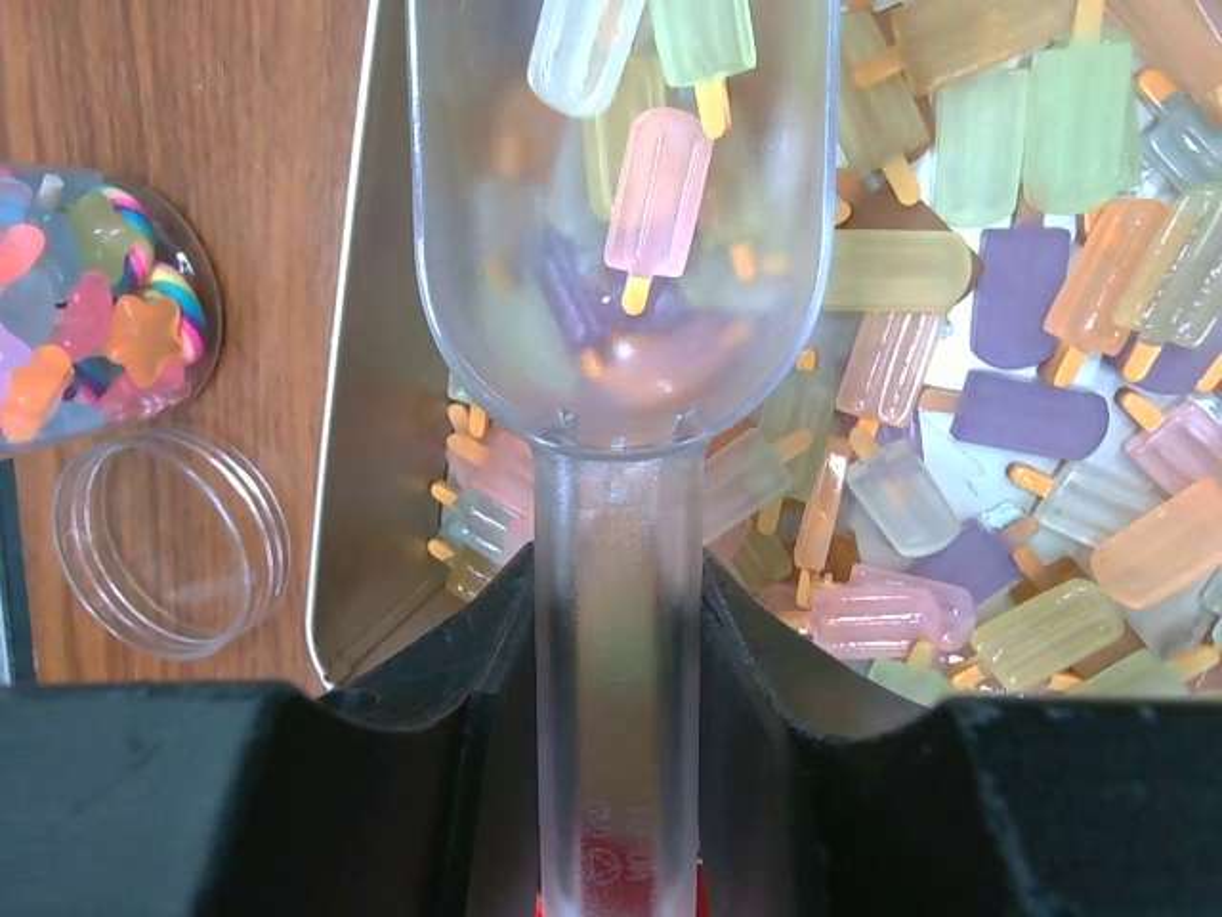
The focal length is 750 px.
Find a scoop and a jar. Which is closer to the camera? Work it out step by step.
Scoop: pixel (617, 409), depth ≈ 10.8 cm
Jar: pixel (107, 285), depth ≈ 16.5 cm
Comparison: 10.8 < 16.5
Closer: scoop
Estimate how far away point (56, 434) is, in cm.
16.4
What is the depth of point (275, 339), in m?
0.19
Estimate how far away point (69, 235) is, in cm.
15.8
